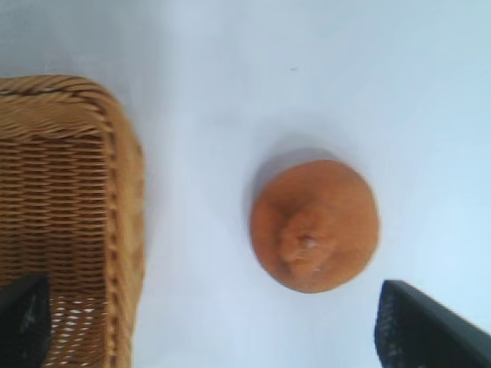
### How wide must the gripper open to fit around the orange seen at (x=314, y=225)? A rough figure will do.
roughly 9 cm

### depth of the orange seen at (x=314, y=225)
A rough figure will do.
29 cm from the camera.

